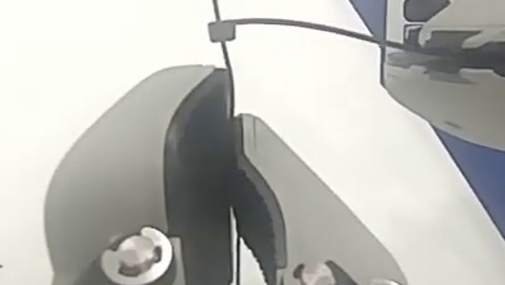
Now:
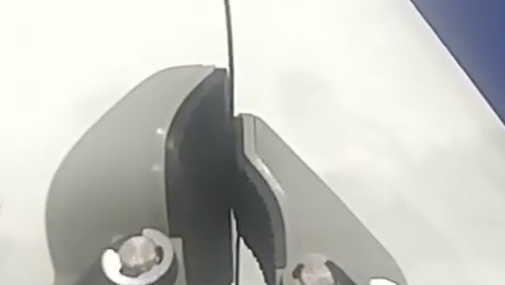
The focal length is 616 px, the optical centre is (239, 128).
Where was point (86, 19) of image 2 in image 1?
[91, 80]
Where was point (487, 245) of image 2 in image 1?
out of view
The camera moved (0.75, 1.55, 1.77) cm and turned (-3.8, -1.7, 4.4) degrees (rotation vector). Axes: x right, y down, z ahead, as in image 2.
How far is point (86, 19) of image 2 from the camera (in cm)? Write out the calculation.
Same point in image 1: (91, 80)
Lens distortion: small
Corrected for the turn = (91, 80) rotated by (3.8, 1.7, -4.4) degrees = (104, 50)
Disparity in y = 50 - 19 = 31 px
Pixels from centre = 50 - 128 = -78 px
Depth = (focal length * move down - pixels from centre * move ahead) / disparity = (616 * 1.55 - (-78) * 1.77) / 31 = (954.8 - (-138.06)) / 31 = 1092.86 / 31 = 35.3 cm
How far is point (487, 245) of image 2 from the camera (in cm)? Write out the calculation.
Same point in image 1: out of view, so can't triangulate
Depth by eye ~ 38.9 cm
